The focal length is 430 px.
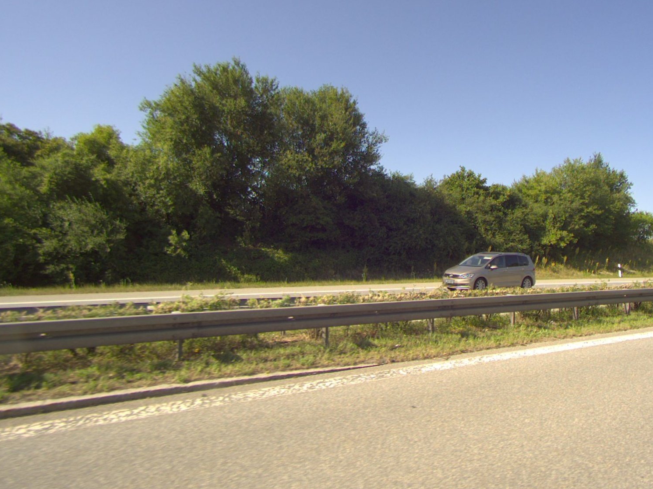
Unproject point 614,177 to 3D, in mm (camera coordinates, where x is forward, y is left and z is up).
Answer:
(40835, -28785, 6467)

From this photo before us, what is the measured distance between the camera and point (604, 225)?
3693 cm

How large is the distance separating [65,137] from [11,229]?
7641 millimetres

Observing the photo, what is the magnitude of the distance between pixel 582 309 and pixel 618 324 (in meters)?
1.40

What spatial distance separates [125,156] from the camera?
2247cm

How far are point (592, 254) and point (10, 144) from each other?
42.2 meters

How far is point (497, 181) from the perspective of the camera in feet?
125

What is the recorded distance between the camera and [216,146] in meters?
22.1

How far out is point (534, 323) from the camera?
7.97m

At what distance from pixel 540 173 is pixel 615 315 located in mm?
31623

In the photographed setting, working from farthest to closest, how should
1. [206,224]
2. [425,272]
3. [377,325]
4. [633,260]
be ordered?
1. [633,260]
2. [425,272]
3. [206,224]
4. [377,325]

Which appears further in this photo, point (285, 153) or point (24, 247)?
point (285, 153)

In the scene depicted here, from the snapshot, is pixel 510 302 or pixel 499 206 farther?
pixel 499 206

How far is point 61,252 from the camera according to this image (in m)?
17.8

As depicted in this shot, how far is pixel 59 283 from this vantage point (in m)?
16.1

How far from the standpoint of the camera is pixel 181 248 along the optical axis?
20.4 metres

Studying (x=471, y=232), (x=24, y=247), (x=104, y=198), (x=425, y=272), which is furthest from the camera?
(x=471, y=232)

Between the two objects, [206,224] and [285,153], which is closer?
[285,153]

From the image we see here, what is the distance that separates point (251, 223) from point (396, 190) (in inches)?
359

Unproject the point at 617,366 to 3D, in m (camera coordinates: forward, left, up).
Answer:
(5.18, -3.72, -1.51)

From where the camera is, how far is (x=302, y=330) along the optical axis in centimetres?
683

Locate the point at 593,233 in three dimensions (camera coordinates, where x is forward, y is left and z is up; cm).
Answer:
(3918, -2559, 98)

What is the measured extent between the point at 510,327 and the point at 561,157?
37.8 meters
